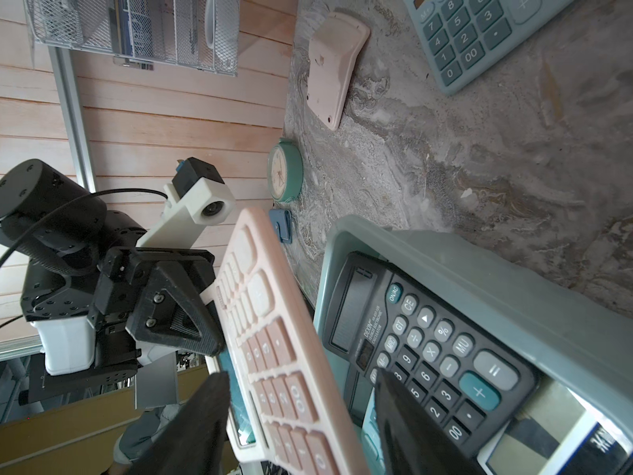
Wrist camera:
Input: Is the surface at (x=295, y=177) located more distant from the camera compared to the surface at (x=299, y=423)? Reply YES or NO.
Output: YES
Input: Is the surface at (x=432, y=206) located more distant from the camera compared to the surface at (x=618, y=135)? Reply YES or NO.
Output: YES
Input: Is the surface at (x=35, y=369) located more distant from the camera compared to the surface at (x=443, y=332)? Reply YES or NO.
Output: YES
